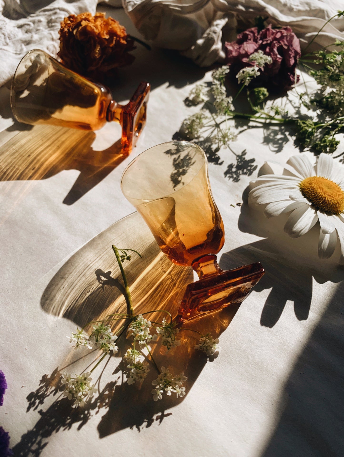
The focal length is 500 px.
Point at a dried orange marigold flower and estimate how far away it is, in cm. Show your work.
Pixel: (94, 45)
Endpoints: (59, 32), (133, 59)
Span in the image = sqrt((133 - 59)^2 + (59 - 32)^2) = 79 px
Real span: about 6.3 cm
Depth = focal length * real span / span in the image = 500 * 6.3 / 79 = 39.9 cm
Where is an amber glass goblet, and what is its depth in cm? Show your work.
Pixel: (186, 223)
Endpoints: (151, 148), (225, 306)
Span in the image = sqrt((225 - 151)^2 + (306 - 148)^2) = 174 px
Real span: about 10.8 cm
Depth = focal length * real span / span in the image = 500 * 10.8 / 174 = 31.0 cm
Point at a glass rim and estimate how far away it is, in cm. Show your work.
Pixel: (162, 144)
Endpoints: (122, 173), (201, 149)
Span in the image = sqrt((201 - 122)^2 + (173 - 149)^2) = 83 px
Real span: about 5.3 cm
Depth = focal length * real span / span in the image = 500 * 5.3 / 83 = 31.9 cm
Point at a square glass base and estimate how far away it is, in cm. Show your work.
Pixel: (218, 291)
Endpoints: (178, 311), (263, 269)
Span in the image = sqrt((263 - 178)^2 + (311 - 269)^2) = 95 px
Real span: about 5.6 cm
Depth = focal length * real span / span in the image = 500 * 5.6 / 95 = 29.5 cm
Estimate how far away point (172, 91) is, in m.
0.450
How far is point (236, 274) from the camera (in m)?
0.293
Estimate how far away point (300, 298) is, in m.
0.337
